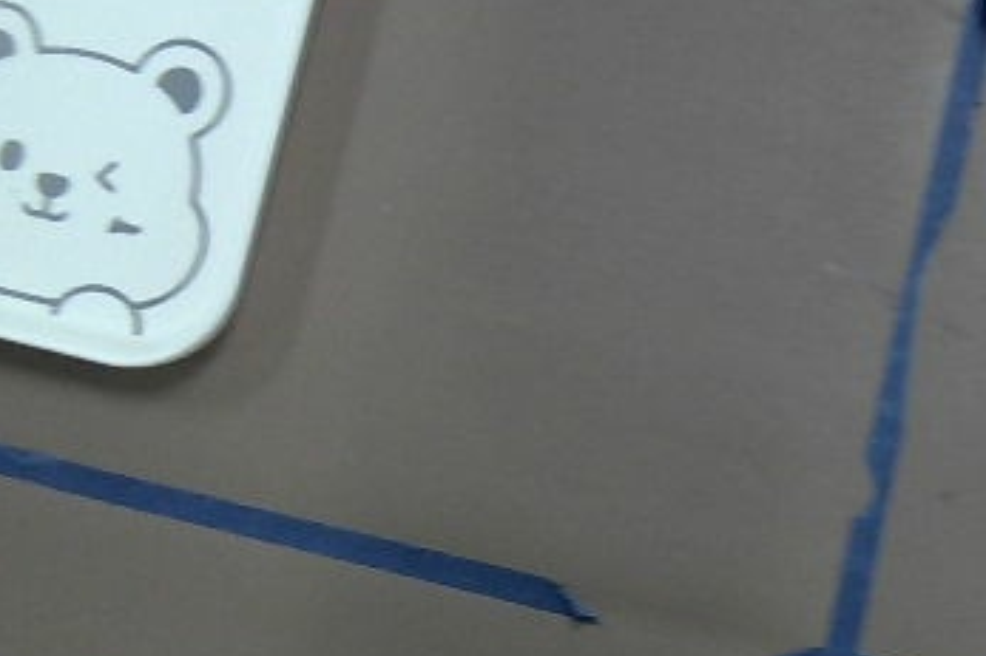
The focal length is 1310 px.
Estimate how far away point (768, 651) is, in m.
0.394
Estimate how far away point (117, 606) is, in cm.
41.6
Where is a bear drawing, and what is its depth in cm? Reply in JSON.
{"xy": [46, 183], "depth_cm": 43.1}
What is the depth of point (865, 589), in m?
0.393
